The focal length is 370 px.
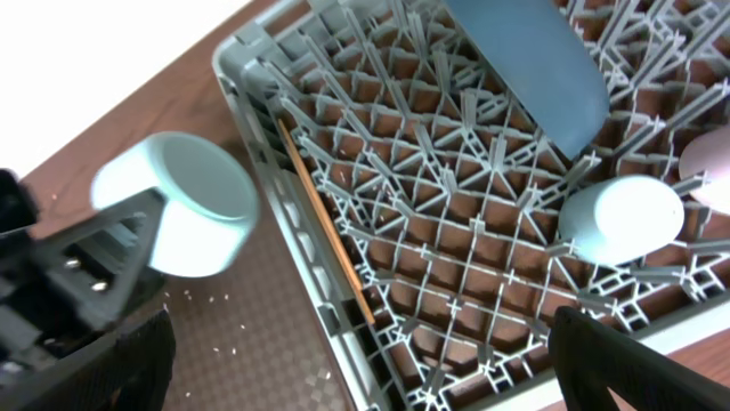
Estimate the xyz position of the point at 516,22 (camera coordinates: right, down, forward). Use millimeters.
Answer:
(97, -114, 231)

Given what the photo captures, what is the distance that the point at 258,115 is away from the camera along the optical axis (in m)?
0.459

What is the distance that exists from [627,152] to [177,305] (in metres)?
0.555

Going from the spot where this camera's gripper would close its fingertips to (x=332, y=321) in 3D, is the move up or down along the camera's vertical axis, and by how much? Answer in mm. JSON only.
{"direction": "down", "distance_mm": 75}

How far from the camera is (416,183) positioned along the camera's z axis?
413 mm

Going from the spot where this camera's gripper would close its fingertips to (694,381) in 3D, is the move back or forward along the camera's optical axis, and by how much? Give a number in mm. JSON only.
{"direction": "back", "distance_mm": 36}

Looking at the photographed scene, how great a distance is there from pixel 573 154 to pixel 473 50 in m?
0.210

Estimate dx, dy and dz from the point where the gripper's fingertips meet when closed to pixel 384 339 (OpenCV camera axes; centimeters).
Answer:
(2.6, 11.4, 31.0)

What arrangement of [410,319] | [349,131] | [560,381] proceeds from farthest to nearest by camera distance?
[349,131], [410,319], [560,381]

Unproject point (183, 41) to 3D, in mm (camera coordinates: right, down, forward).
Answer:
(-277, -251, 571)

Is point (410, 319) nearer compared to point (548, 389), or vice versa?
point (548, 389)

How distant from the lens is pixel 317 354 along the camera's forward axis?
0.430 meters

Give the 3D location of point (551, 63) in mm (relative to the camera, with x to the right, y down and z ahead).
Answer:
(121, -89, 234)

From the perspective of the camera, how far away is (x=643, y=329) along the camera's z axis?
334 mm

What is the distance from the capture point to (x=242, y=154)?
1.681 ft

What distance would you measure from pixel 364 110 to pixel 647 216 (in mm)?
306

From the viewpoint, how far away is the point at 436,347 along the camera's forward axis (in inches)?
15.56

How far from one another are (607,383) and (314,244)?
33.2cm

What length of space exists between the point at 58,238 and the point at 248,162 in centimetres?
29.6

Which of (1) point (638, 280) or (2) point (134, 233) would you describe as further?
(1) point (638, 280)

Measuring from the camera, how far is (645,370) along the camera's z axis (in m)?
0.064

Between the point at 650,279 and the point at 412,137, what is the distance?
0.885 feet

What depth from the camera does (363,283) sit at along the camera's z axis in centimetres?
41.3

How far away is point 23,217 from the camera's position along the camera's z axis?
0.243 meters

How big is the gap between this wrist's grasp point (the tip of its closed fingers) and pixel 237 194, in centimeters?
21.8

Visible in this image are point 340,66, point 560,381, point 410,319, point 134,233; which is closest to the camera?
point 560,381

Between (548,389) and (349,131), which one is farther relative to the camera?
(349,131)
